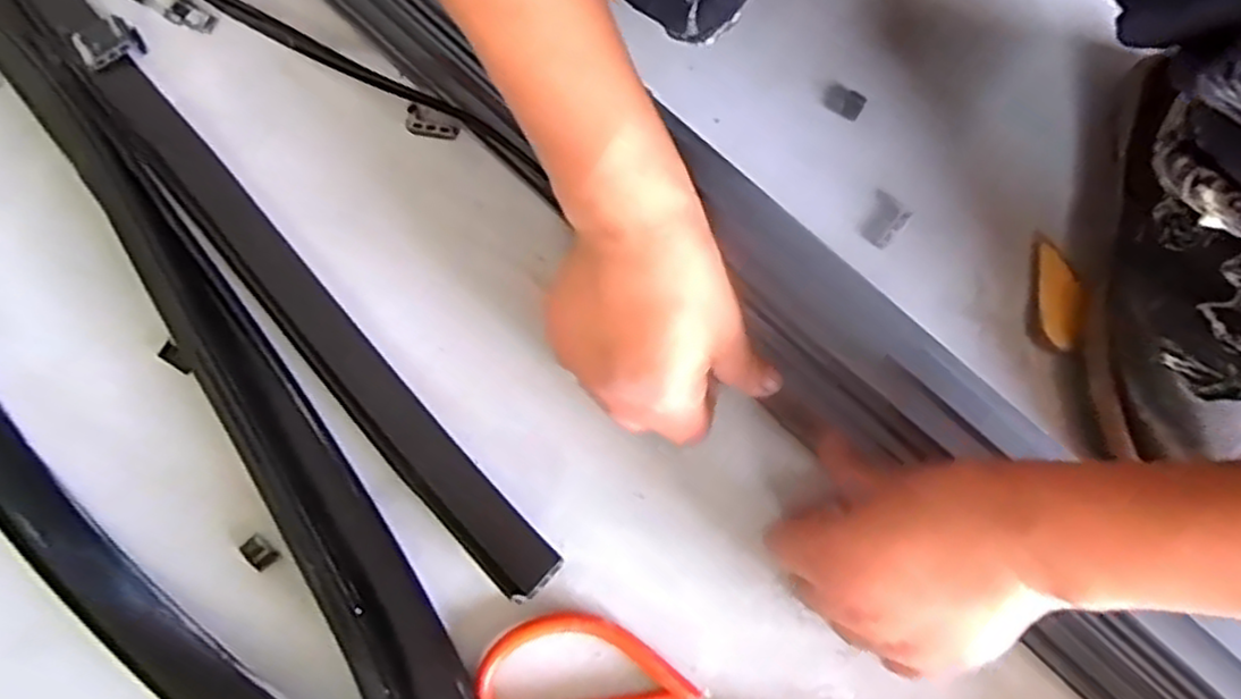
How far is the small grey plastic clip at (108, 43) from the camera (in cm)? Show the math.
Endpoints: (77, 53), (137, 30)
Actual size ≈ 3.5 cm
Size in the image = √((137 - 77)² + (53 - 30)²) = 64 px
Focal length ≈ 790 px
Depth = focal length × actual size / size in the image = 790 × 3.5 / 64 = 43.2 cm
